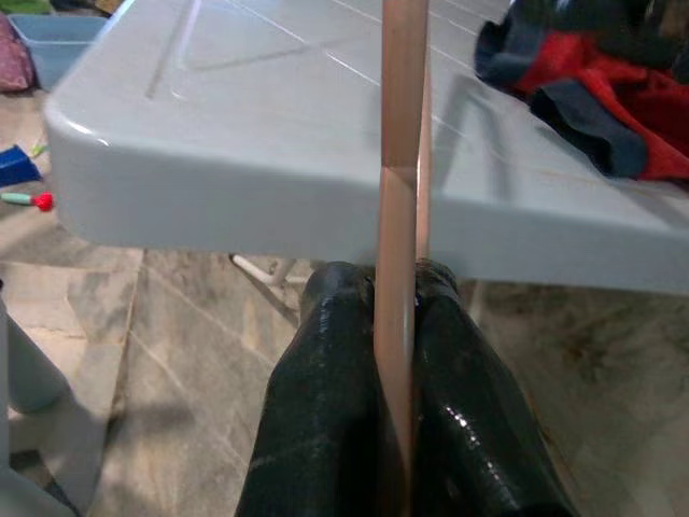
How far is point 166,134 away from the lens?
0.118 m

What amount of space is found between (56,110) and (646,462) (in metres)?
1.278

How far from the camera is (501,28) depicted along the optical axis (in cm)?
29.9

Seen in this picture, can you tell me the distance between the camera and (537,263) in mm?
171

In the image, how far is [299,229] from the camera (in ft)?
0.444

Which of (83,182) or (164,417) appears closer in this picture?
(83,182)

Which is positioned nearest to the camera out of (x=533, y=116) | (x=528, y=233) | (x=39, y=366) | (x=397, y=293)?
(x=397, y=293)

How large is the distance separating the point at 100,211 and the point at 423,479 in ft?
0.362

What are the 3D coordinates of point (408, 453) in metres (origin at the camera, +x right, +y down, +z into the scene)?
(0.008, 0.028, 0.062)

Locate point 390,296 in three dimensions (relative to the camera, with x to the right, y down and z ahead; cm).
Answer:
(0.6, 0.6, 6.8)

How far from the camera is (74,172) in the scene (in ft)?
0.375

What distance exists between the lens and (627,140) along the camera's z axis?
0.219 meters

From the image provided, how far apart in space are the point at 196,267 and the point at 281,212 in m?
1.008

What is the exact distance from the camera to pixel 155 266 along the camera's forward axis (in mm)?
1043

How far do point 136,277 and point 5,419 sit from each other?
53.1 cm

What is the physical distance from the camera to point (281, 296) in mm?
1077

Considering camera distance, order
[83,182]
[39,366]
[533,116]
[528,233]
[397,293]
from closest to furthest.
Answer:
[397,293], [83,182], [528,233], [533,116], [39,366]

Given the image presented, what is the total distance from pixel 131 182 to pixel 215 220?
0.024 metres

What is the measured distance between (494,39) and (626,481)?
3.408ft

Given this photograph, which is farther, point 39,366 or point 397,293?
point 39,366

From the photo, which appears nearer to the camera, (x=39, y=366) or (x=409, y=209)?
(x=409, y=209)

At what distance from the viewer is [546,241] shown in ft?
0.542

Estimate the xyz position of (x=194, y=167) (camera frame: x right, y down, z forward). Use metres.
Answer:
(-0.042, -0.024, 0.118)
